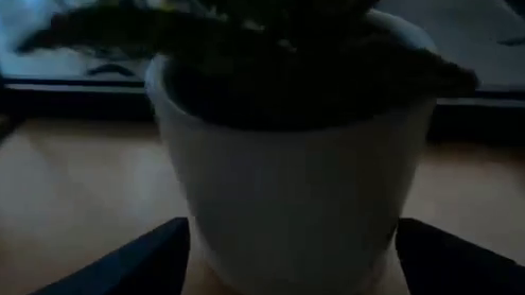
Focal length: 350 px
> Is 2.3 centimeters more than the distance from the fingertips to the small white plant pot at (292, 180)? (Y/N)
N.
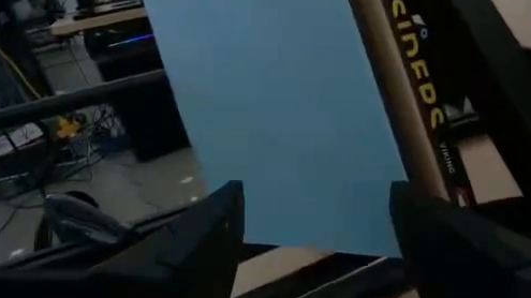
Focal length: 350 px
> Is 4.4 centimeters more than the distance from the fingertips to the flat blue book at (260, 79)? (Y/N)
N.
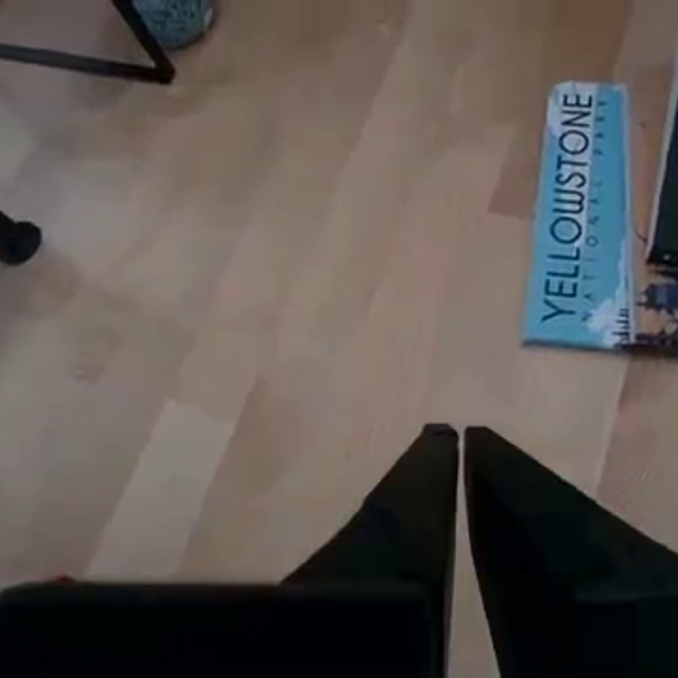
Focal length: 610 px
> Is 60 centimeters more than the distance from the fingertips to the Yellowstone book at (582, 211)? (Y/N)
Y.
